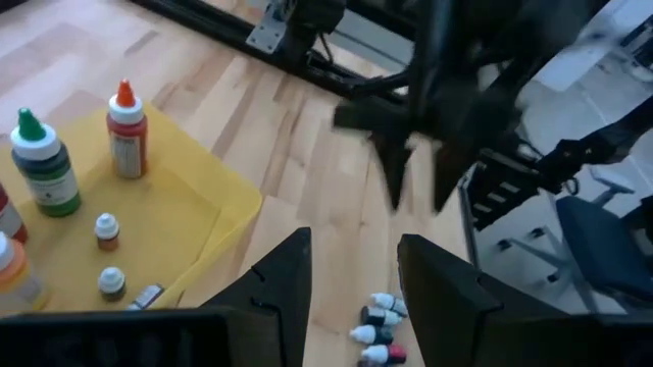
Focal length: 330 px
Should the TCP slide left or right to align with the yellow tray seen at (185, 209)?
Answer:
left
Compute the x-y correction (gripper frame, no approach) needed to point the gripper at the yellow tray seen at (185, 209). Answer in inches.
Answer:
left by 6.8 in, then down by 3.7 in
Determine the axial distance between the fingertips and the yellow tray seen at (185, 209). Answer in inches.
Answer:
roughly 9.5 in
